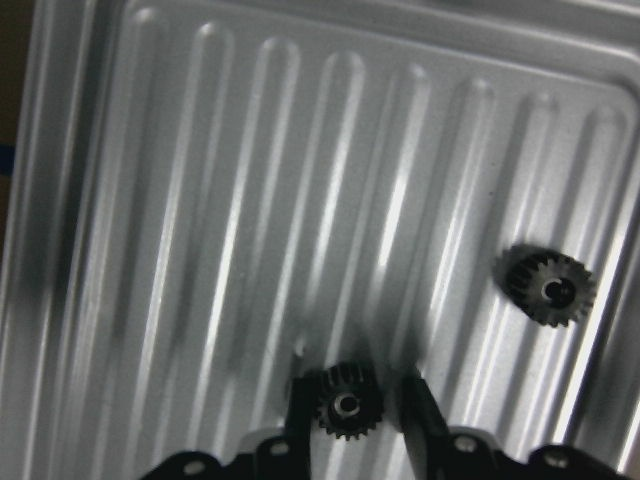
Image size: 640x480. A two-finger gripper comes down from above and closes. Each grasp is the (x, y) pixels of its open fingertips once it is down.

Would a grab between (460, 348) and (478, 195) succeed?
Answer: No

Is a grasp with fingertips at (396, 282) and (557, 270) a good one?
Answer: No

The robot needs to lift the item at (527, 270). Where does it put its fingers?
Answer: [[509, 346], [584, 223]]

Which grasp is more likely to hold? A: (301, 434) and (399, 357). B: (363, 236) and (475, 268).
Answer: A

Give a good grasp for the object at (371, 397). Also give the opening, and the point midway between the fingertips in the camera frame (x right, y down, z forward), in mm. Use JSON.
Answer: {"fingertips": [[283, 400], [417, 398]], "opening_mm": 44, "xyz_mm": [9, 52, 153]}

